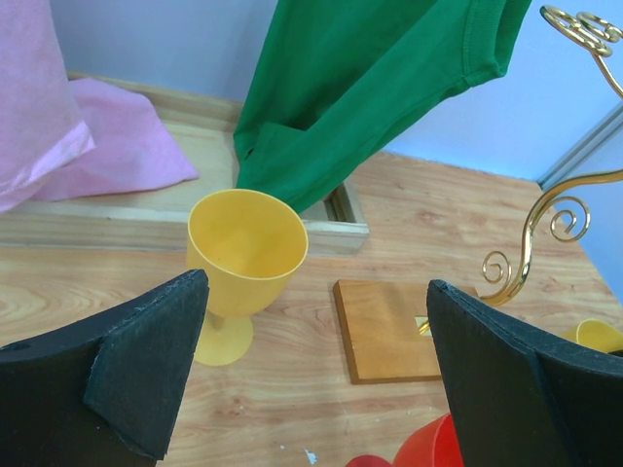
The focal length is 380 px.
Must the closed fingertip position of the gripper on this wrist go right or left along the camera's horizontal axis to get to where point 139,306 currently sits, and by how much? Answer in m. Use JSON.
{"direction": "left", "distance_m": 0.048}

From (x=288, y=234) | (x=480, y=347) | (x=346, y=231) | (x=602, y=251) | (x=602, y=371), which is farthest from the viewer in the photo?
(x=602, y=251)

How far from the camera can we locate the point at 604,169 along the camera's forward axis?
0.774 meters

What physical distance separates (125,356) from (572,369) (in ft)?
0.305

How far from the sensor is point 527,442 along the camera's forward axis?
0.078 metres

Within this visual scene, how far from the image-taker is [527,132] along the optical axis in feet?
2.499

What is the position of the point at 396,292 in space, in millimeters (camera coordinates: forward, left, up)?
(477, -99, -70)

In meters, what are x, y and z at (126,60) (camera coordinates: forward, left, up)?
(0.523, 0.267, 0.246)

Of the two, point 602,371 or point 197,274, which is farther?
point 197,274

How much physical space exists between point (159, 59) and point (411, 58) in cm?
38.6

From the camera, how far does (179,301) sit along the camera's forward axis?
0.403 feet

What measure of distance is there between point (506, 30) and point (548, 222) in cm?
58.9

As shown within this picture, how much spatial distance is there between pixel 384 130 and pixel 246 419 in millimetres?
296

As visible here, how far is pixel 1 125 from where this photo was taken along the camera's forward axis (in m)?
0.209

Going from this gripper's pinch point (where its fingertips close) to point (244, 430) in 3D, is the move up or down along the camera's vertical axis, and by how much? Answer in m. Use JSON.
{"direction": "down", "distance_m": 0.156}

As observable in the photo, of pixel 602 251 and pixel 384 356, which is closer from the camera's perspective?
pixel 384 356

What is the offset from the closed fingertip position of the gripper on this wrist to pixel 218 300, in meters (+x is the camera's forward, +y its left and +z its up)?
(0.129, 0.072, -0.028)

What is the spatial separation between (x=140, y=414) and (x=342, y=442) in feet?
1.026

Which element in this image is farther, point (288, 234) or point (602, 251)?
point (602, 251)

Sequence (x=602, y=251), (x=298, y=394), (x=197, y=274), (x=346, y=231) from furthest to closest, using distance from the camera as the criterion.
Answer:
(x=602, y=251), (x=346, y=231), (x=298, y=394), (x=197, y=274)

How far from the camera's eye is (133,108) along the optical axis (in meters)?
0.481

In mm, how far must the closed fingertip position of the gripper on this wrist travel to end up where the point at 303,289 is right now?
310

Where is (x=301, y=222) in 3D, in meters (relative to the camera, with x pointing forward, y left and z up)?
(0.290, 0.012, 0.011)

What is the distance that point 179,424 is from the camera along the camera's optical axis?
0.324 meters

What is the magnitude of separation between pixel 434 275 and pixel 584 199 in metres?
0.496

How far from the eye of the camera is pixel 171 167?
1.586 feet

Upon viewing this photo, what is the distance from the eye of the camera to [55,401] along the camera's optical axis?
6.6 centimetres
